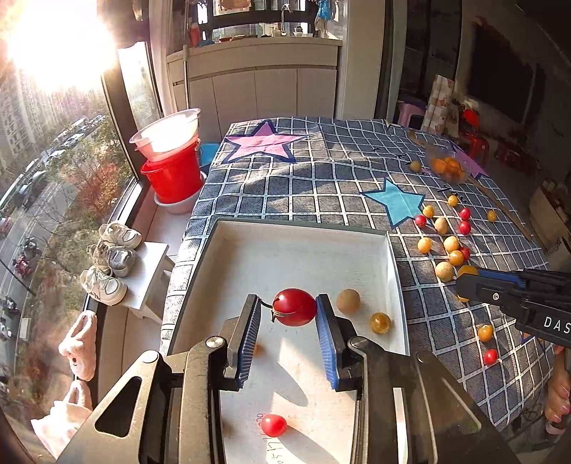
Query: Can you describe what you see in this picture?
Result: A gripper holds a small red fruit above a white tray on a checked tablecloth, with more small round fruits and star shapes around it, beside a sunny window.
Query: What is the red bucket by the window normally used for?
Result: It is normally used for holding or carrying water and other things.
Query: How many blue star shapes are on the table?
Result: One blue star.
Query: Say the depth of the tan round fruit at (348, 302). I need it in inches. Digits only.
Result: 8.0
